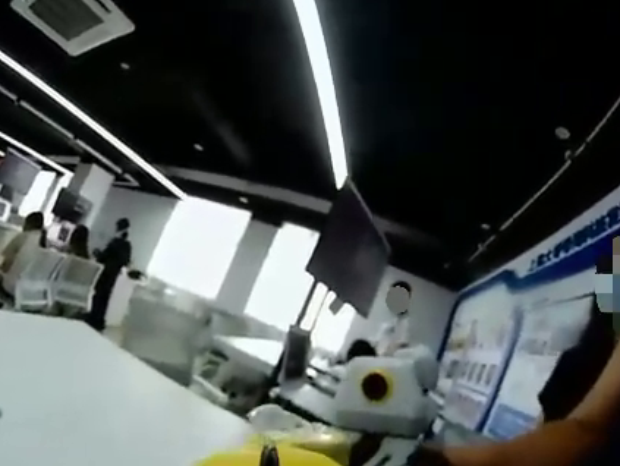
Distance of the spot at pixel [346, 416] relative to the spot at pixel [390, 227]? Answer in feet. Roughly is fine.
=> Between the spot at pixel [390, 227] and the spot at pixel [346, 416], the distance is 13 feet.
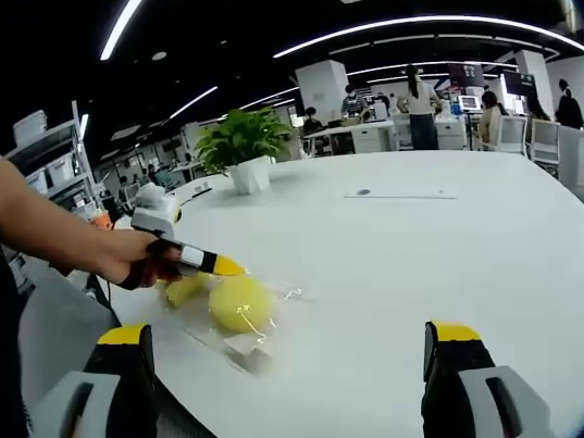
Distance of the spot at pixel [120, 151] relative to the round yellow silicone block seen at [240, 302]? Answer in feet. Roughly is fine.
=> Between the round yellow silicone block seen at [240, 302] and the spot at pixel [120, 151], the distance is 23 feet.
